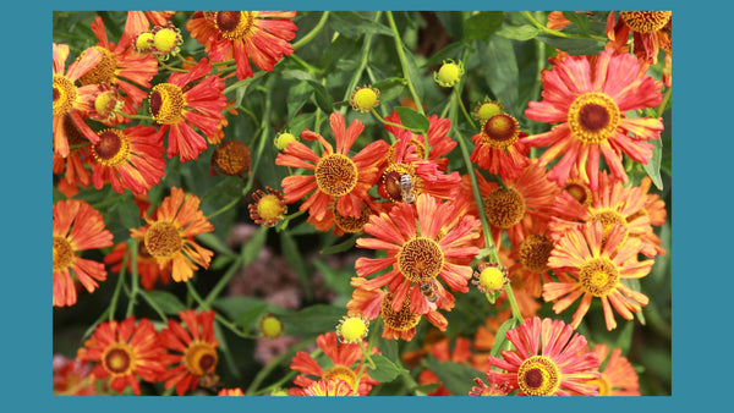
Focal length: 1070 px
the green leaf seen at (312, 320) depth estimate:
53cm
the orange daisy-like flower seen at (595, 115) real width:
6cm
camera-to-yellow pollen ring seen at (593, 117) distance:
44cm
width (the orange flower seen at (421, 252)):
6cm
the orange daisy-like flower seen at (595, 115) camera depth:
44cm
